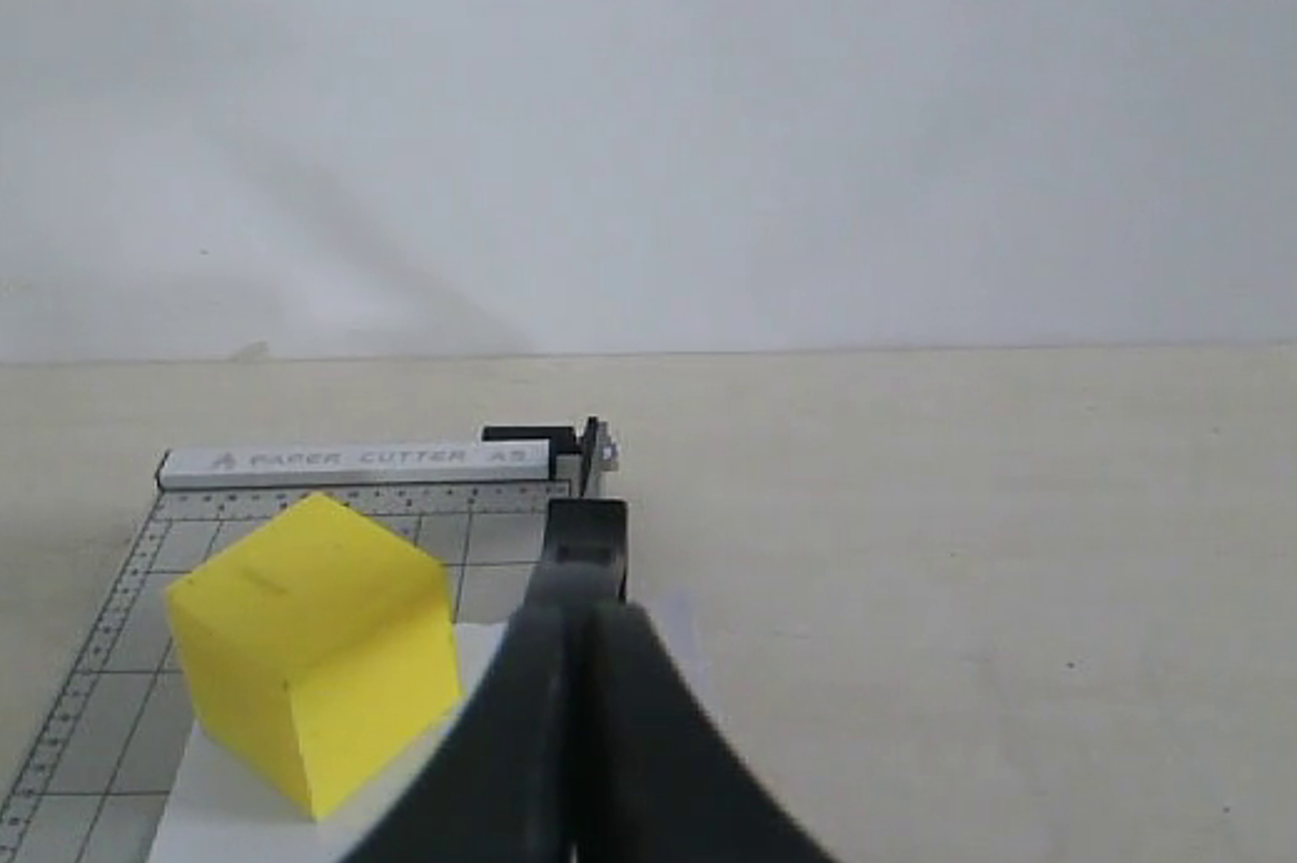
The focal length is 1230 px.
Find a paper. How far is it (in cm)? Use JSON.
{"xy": [228, 841], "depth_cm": 36.8}
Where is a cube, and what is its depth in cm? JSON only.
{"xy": [310, 634], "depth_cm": 35.6}
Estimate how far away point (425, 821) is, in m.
0.08
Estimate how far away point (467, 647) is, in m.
0.43
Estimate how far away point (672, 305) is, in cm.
63.7
